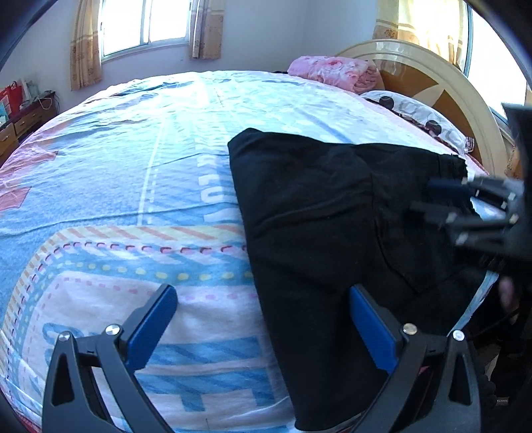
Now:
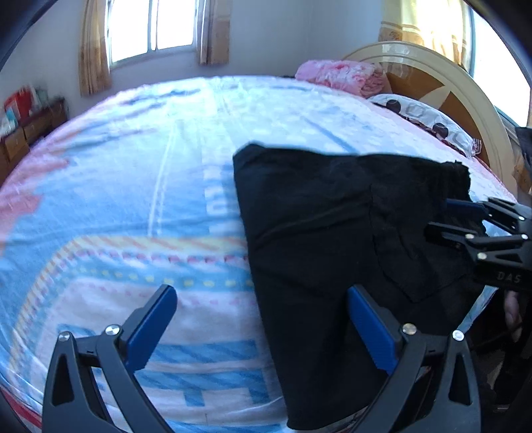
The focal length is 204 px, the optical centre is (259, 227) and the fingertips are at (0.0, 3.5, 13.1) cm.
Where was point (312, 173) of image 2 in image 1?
[311, 161]
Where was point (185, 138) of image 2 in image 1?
[177, 128]
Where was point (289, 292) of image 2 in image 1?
[293, 284]
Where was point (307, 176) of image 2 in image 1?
[306, 164]
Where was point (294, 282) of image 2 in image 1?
[299, 273]
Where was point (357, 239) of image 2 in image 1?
[360, 229]
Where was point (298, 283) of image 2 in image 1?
[302, 275]
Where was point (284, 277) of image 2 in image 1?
[288, 267]
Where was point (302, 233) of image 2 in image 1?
[304, 221]
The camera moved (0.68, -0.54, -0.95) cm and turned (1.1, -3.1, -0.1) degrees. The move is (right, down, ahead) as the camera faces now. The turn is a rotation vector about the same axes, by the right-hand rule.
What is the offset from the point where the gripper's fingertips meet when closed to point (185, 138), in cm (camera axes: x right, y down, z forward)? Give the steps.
In image 1: (177, 128)
Lens distortion: too large to triangulate
Estimated depth ~ 27.8 cm
Right of the camera ~ -11.4 cm
Down from the camera ~ -13.7 cm
Offset = (right, down, depth) - fingertips = (-11.4, -13.7, 27.8) - (0.0, 3.5, 13.1) = (-11.4, -17.2, 14.7) cm
Between the fingers? no
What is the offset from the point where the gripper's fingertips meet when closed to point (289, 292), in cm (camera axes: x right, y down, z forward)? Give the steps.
In image 1: (293, 284)
Lens distortion: small
With the camera's turn undone = (293, 284) rotated by (-1.1, 3.1, 0.1) degrees = (305, 289)
Parallax in x = 305 - 289 = 16 px
Pixels from centre = 305 - 259 = 46 px
Depth = (focal length * move right - pixels from centre * move ahead) / parallax = (204 * 0.68 - 46 * (-0.95)) / 16 = (138.72 - (-43.7)) / 16 = 182.42 / 16 = 11.4 cm
Right of the camera ~ 1.7 cm
Down from the camera ~ 3.8 cm
Offset = (right, down, depth) - fingertips = (1.7, 3.8, 11.4) - (0.0, 3.5, 13.1) = (1.7, 0.3, -1.7) cm
Between the fingers? yes
